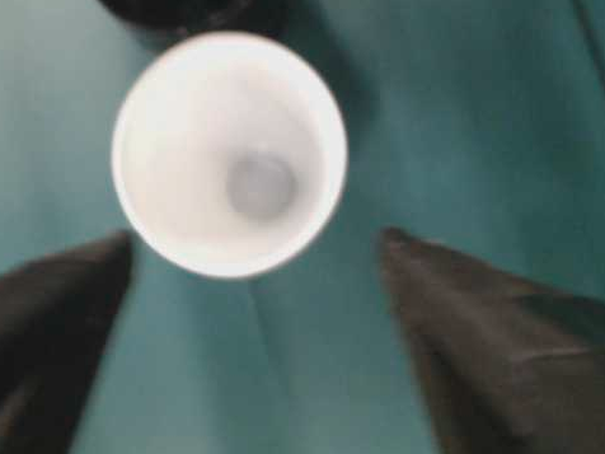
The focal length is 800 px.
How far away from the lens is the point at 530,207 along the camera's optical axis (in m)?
0.321

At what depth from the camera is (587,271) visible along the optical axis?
316 millimetres

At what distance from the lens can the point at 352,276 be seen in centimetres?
32.4

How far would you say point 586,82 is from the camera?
32.7 cm

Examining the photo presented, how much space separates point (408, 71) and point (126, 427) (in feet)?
0.621

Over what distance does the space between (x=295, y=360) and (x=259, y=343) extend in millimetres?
16

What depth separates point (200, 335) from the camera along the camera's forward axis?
0.328 meters

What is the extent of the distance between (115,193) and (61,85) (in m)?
0.056

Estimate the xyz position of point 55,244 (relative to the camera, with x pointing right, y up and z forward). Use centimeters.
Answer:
(-10.6, -0.8, 34.0)

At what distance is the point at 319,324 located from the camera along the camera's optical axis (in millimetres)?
323

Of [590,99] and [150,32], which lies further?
[590,99]

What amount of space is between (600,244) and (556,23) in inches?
3.68

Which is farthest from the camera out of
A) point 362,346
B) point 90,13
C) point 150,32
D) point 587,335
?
point 90,13

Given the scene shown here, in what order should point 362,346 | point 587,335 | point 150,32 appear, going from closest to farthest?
point 587,335 → point 150,32 → point 362,346

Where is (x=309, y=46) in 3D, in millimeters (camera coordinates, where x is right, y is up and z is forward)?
(3, 77, 342)

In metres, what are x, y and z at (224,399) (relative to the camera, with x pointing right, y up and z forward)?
(-0.032, -0.071, 0.324)

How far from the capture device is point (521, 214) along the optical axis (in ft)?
1.054

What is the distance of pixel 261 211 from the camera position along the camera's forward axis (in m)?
0.321

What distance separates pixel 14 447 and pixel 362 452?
0.237 m

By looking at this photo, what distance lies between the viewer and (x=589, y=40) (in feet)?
1.080

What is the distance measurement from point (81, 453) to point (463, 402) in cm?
26.2

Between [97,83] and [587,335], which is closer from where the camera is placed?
[587,335]

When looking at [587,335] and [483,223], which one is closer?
[587,335]
